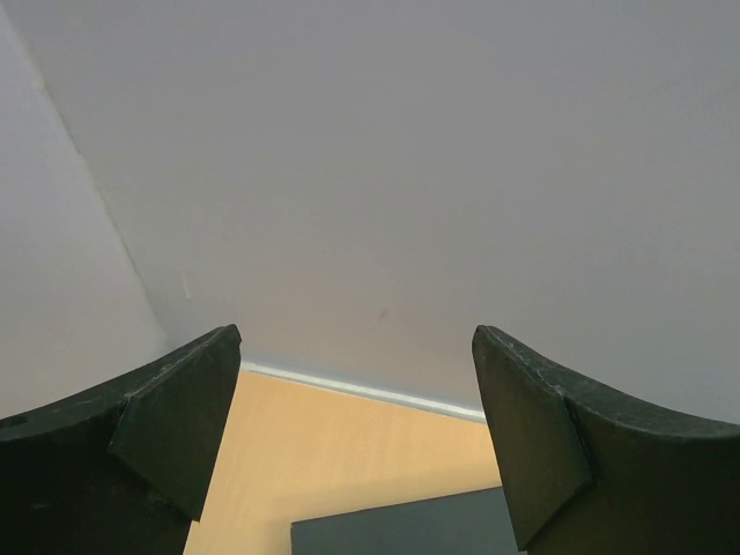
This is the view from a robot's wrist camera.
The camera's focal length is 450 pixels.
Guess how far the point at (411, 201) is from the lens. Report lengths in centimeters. Roughly 27 centimetres.
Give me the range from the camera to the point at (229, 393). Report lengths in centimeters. I'd estimate 14 centimetres.
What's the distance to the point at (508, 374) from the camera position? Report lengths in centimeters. Approximately 12 centimetres.
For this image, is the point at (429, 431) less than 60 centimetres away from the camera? Yes.
